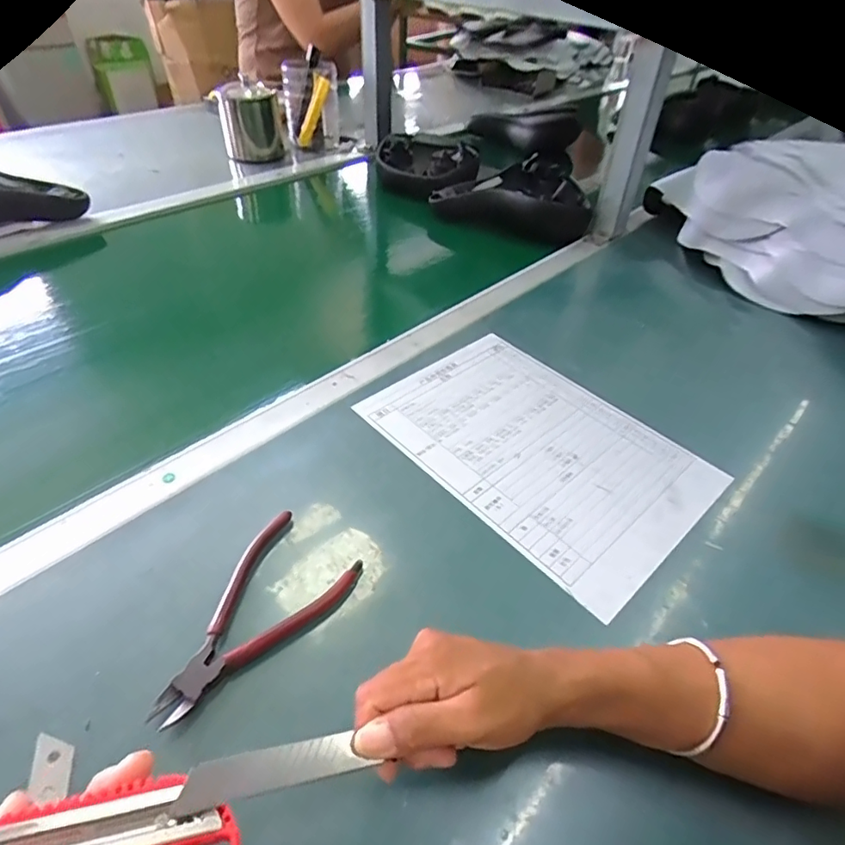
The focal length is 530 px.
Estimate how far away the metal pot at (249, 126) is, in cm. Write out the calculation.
Edge pixels: (241, 79), (241, 163)
Actual span across the view: about 16.3 cm
Span in pixels = 163 - 79 = 84 px
Depth = focal length * actual span / span in pixels = 530 * 16.3 / 84 = 102.8 cm
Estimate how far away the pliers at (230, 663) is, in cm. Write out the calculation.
Edge pixels: (290, 512), (146, 721)
Actual span across the view: about 16.9 cm
Span in pixels = sqrt((290 - 146)^2 + (721 - 512)^2) = 254 px
Depth = focal length * actual span / span in pixels = 530 * 16.9 / 254 = 35.3 cm
